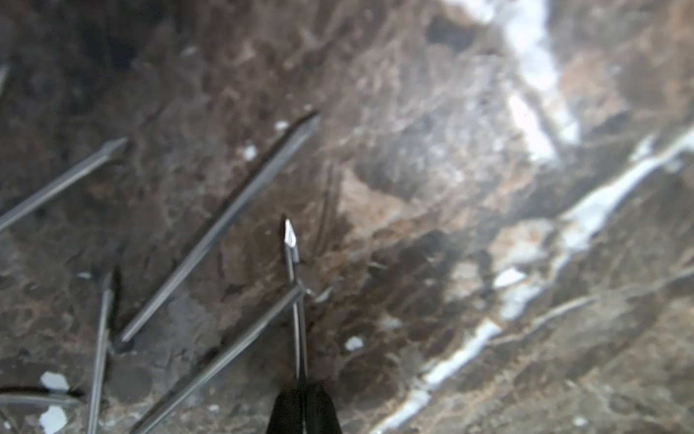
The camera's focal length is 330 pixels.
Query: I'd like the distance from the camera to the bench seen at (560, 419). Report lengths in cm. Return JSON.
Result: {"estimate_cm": 10.1}
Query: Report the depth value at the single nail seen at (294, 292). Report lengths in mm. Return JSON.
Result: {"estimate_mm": 79}
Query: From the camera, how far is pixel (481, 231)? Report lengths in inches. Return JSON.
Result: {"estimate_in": 3.0}
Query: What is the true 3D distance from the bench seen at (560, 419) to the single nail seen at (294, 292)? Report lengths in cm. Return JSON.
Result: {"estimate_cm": 8.5}
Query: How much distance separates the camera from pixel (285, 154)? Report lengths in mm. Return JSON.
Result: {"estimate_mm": 65}
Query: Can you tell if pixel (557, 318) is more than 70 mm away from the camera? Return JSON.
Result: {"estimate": true}
